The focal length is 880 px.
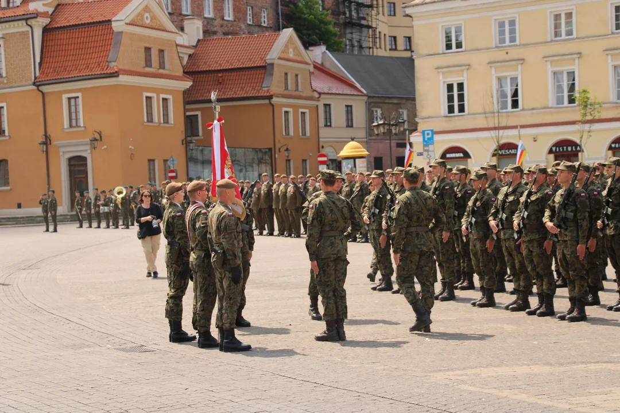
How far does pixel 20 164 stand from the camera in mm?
49781

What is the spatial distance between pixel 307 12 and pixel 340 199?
6910cm

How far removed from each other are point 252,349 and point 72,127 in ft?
132

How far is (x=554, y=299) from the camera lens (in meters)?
13.7

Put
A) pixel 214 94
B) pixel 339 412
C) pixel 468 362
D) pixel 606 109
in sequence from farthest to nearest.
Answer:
1. pixel 606 109
2. pixel 214 94
3. pixel 468 362
4. pixel 339 412

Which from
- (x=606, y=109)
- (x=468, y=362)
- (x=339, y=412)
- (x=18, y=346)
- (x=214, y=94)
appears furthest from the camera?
(x=606, y=109)

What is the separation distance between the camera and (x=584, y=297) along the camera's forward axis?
11484mm

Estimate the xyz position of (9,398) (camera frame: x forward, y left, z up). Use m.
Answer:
(8.16, 2.79, -1.78)

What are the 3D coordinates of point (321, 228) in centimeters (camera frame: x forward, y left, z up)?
(1091, -14, -27)

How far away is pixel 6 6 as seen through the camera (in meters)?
52.0

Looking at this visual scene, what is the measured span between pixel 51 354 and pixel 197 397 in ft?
10.5

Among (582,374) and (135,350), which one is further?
(135,350)

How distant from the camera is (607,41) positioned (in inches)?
1795

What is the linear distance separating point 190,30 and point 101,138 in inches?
738

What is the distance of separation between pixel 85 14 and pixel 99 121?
6300mm

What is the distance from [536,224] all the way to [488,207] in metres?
1.52

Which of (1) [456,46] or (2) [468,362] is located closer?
(2) [468,362]

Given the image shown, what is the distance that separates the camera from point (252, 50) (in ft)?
194

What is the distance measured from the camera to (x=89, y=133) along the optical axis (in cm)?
4797

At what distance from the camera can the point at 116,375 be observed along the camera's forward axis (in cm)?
912

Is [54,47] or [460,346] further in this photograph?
[54,47]

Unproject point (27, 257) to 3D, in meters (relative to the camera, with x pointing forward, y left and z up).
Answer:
(25.11, 8.05, -1.47)

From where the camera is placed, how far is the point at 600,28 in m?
45.7
